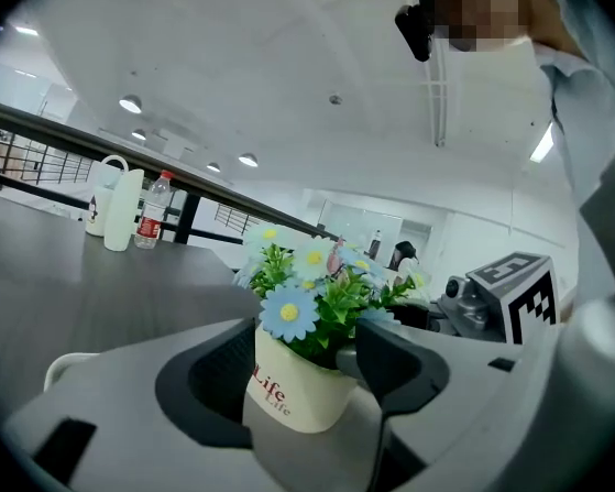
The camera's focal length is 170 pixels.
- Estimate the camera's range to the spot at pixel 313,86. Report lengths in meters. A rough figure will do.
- 2.24m
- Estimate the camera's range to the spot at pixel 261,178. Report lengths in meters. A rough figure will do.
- 4.84m
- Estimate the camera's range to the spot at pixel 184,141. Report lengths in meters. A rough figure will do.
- 4.06m
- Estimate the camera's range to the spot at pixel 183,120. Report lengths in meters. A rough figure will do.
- 3.63m
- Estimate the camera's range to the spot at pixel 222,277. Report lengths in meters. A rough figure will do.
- 0.43m
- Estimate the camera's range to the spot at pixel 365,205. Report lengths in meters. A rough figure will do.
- 4.76m
